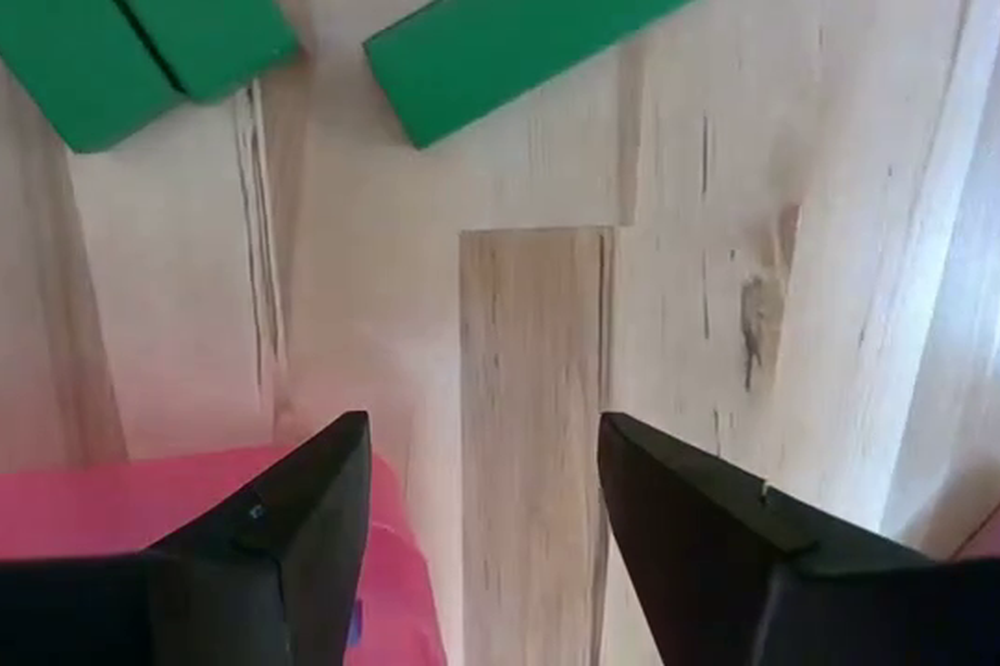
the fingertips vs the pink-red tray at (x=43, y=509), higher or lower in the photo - Higher.
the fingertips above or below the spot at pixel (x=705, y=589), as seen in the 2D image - Above.
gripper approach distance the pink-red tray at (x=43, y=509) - 3 centimeters.
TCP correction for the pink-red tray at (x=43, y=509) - 11 centimeters left / 4 centimeters down.
